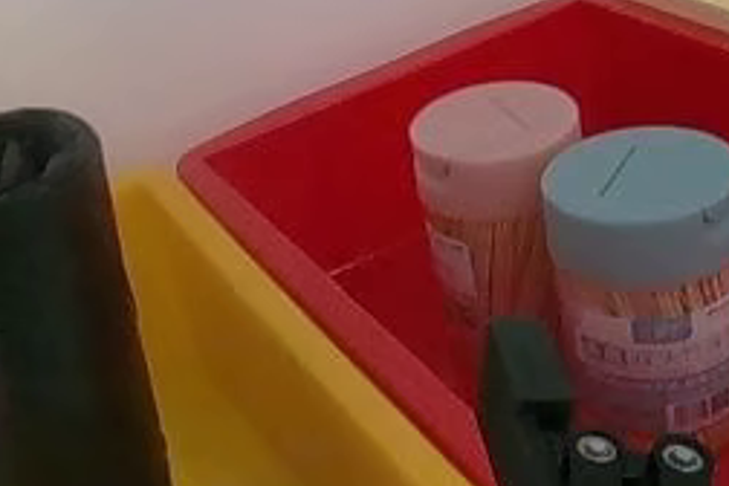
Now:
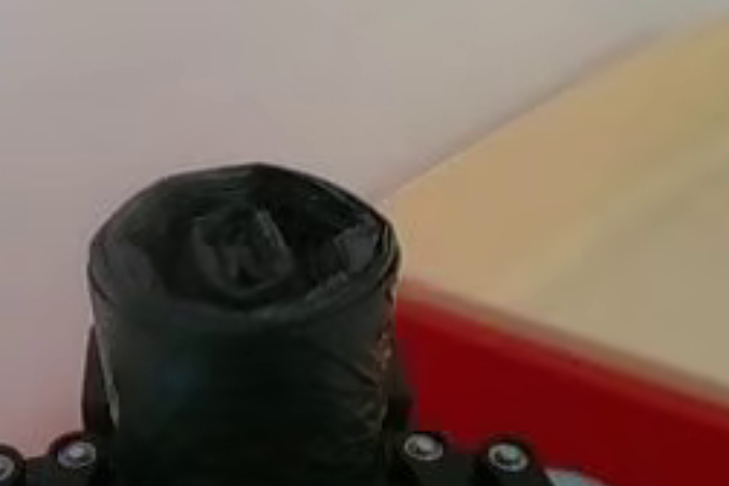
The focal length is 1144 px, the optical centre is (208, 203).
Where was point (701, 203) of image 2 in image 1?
out of view
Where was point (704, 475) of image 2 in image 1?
out of view
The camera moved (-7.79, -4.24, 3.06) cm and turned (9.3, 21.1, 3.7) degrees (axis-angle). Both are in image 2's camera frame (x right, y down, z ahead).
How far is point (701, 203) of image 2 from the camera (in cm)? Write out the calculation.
Same point in image 1: out of view, so can't triangulate
Depth by eye ≈ 58.5 cm
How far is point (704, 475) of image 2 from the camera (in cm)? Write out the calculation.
Same point in image 1: out of view, so can't triangulate
Depth by eye ≈ 32.9 cm
